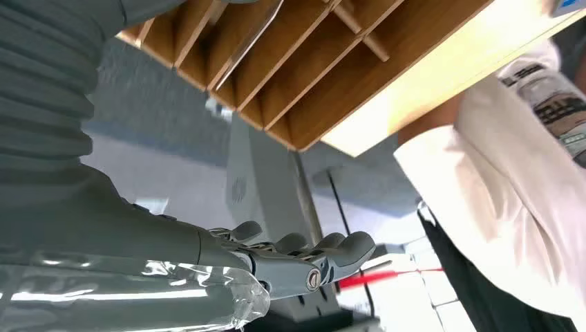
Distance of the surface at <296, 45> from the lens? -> 203 millimeters
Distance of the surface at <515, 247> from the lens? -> 442 millimeters
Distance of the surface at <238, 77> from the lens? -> 254 millimeters
